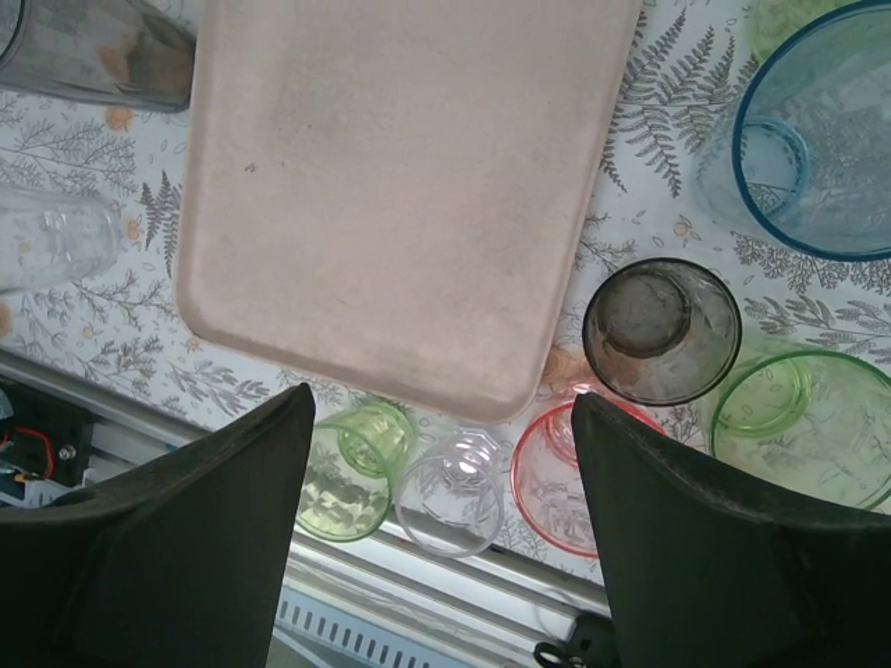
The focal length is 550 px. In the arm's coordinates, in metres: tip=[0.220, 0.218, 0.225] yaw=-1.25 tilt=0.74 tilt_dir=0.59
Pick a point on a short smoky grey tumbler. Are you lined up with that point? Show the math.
Short smoky grey tumbler: pixel (661, 333)
Spot straight below the gripper: (526, 312)
Gap right in the image: about 0.083 m
Gap up in the image: about -0.011 m
Image right, in the arm's axes = (cos(yaw), sin(yaw)) = (cos(-1.25), sin(-1.25)) = (0.315, -0.949)
Image up, in the arm's axes = (-sin(yaw), cos(yaw)) = (0.949, 0.315)
Move = gap right * image right + gap up * image up = 0.083 * (0.315, -0.949) + (-0.011) * (0.949, 0.315) = (0.016, -0.082) m
New position = tip + move = (0.220, 0.218) + (0.016, -0.082) = (0.236, 0.136) m
Distance to move = sqrt(0.016^2 + (-0.082)^2) = 0.084 m
Lined up (within 0.02 m)? 0.084 >= 0.02, so no
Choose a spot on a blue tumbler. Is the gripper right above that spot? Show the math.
Blue tumbler: pixel (822, 132)
Spot straight below the gripper: (526, 312)
Gap right in the image: about 0.160 m
Gap up in the image: about 0.104 m
Image right, in the arm's axes = (cos(yaw), sin(yaw)) = (cos(-1.25), sin(-1.25)) = (0.315, -0.949)
Image up, in the arm's axes = (-sin(yaw), cos(yaw)) = (0.949, 0.315)
Move = gap right * image right + gap up * image up = 0.160 * (0.315, -0.949) + 0.104 * (0.949, 0.315) = (0.149, -0.119) m
New position = tip + move = (0.220, 0.218) + (0.149, -0.119) = (0.369, 0.099) m
Distance to move = sqrt(0.149^2 + (-0.119)^2) = 0.191 m
Lined up (within 0.02 m)? 0.191 >= 0.02, so no
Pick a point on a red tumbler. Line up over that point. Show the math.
Red tumbler: pixel (557, 475)
Spot straight below the gripper: (526, 312)
Gap right in the image: about 0.024 m
Gap up in the image: about -0.109 m
Image right, in the arm's axes = (cos(yaw), sin(yaw)) = (cos(-1.25), sin(-1.25)) = (0.315, -0.949)
Image up, in the arm's axes = (-sin(yaw), cos(yaw)) = (0.949, 0.315)
Move = gap right * image right + gap up * image up = 0.024 * (0.315, -0.949) + (-0.109) * (0.949, 0.315) = (-0.096, -0.057) m
New position = tip + move = (0.220, 0.218) + (-0.096, -0.057) = (0.124, 0.161) m
Distance to move = sqrt((-0.096)^2 + (-0.057)^2) = 0.112 m
Lined up before the move (within 0.02 m)? 0.112 >= 0.02, so no
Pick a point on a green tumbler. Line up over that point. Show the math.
Green tumbler: pixel (350, 466)
Spot straight below the gripper: (526, 312)
Gap right in the image: about -0.126 m
Gap up in the image: about -0.119 m
Image right, in the arm's axes = (cos(yaw), sin(yaw)) = (cos(-1.25), sin(-1.25)) = (0.315, -0.949)
Image up, in the arm's axes = (-sin(yaw), cos(yaw)) = (0.949, 0.315)
Move = gap right * image right + gap up * image up = -0.126 * (0.315, -0.949) + (-0.119) * (0.949, 0.315) = (-0.153, 0.082) m
New position = tip + move = (0.220, 0.218) + (-0.153, 0.082) = (0.067, 0.300) m
Distance to move = sqrt((-0.153)^2 + 0.082^2) = 0.174 m
Lined up before the move (within 0.02 m)? 0.174 >= 0.02, so no
